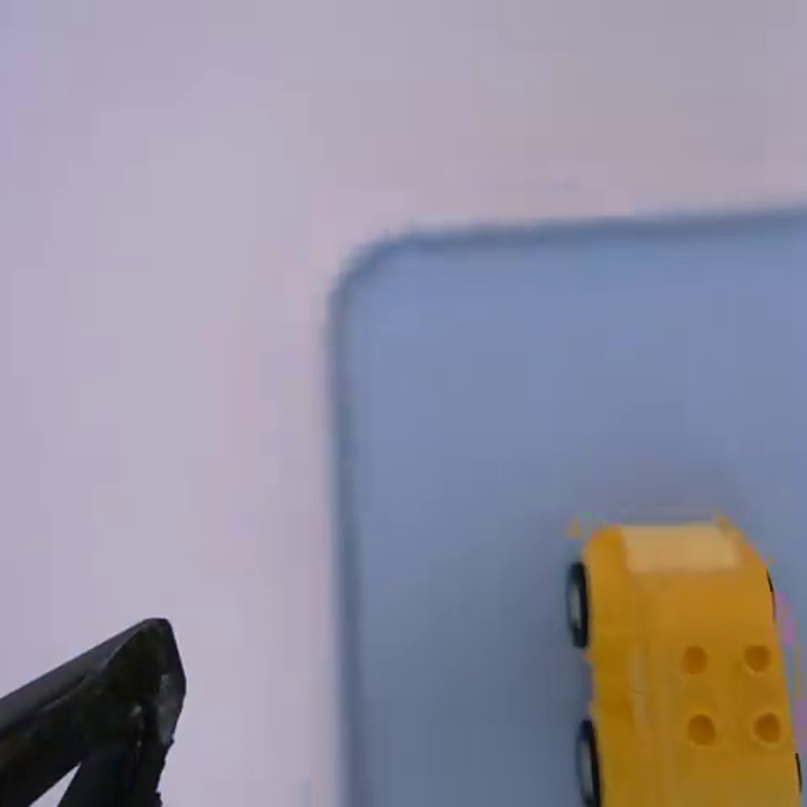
Ignoring sideways offset, the yellow vehicle near (686, 727) is ahead of the fingertips along the gripper's pointing direction by 0.040 m.
The sideways and vertical offset from the gripper's axis to the yellow vehicle near (686, 727) is 0.045 m to the right and 0.067 m down.
